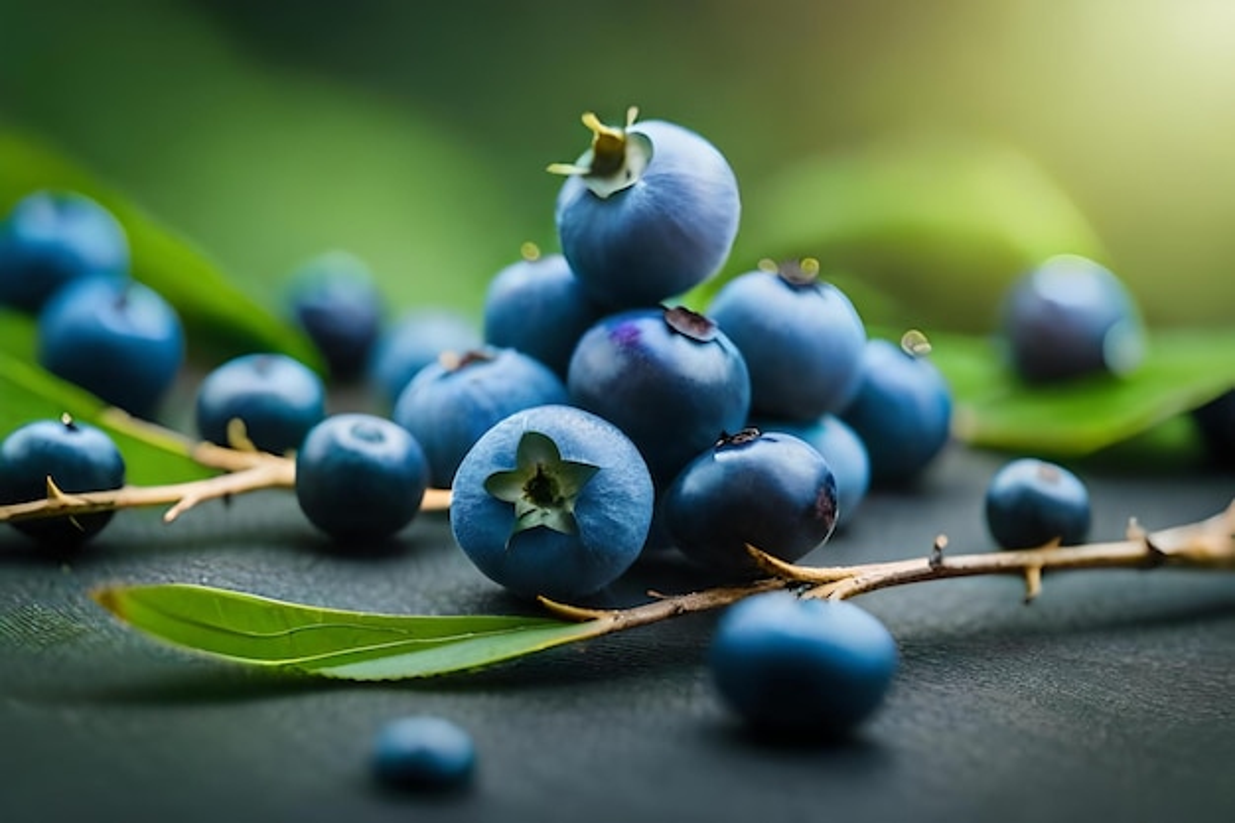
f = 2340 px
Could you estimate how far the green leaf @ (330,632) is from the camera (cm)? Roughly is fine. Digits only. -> 17
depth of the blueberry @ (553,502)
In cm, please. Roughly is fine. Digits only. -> 18
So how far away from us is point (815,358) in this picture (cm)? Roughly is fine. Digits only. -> 19
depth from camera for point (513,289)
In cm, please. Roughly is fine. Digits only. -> 20
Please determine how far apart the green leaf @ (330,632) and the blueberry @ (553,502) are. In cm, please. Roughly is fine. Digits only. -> 2
